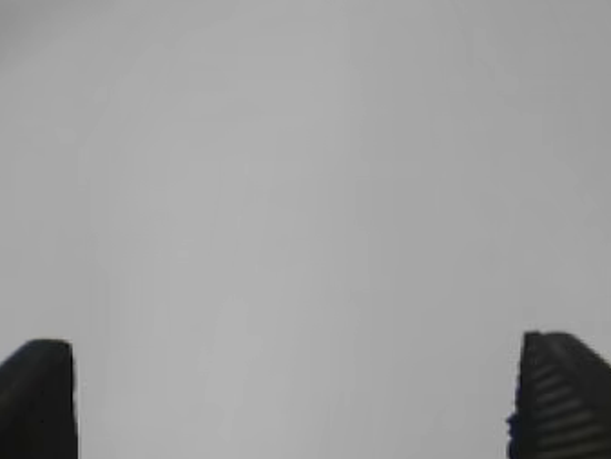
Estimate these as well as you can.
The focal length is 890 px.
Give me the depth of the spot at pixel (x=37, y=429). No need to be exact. 10 cm.
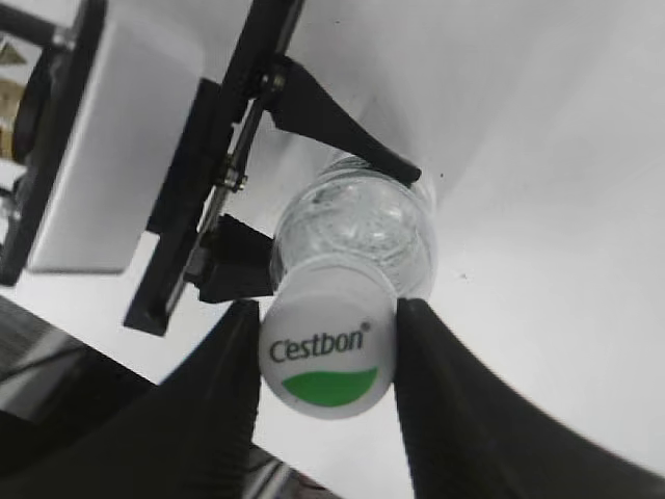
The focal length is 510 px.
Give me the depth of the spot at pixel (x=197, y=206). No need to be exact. 19 cm.
